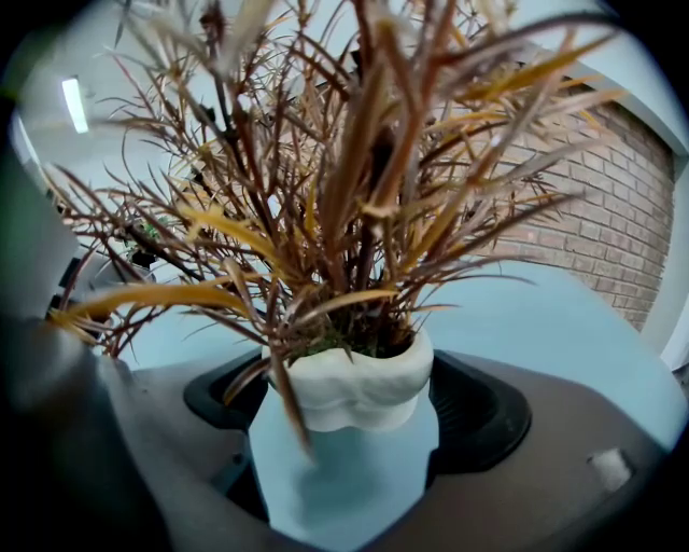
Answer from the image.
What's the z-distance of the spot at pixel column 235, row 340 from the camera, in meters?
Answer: 0.178 meters
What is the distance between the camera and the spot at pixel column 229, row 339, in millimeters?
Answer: 179 millimeters
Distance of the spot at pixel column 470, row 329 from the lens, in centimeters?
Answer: 16.7 centimeters
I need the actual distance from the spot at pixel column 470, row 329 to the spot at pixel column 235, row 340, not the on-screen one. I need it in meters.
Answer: 0.300 meters
